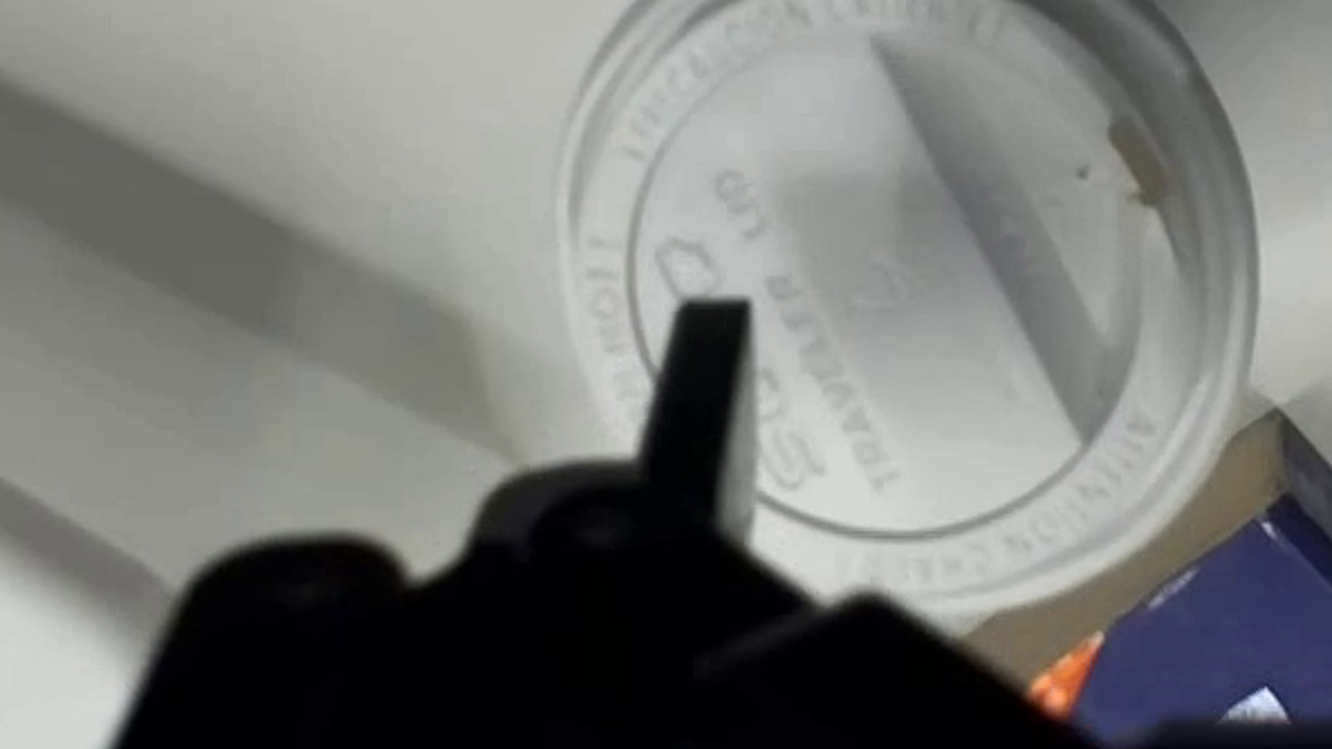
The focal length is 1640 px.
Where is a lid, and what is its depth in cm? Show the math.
Position in the image: (904, 149)
Edges: (640, 2), (1194, 486)
Span in pixels = √((1194 - 640)² + (486 - 2)²) = 736 px
Physical span ≈ 8.9 cm
Distance = focal length · physical span / span in pixels = 1640 · 8.9 / 736 = 19.8 cm
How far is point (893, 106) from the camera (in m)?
0.194
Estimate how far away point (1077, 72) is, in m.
0.196
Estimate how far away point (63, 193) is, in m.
0.353
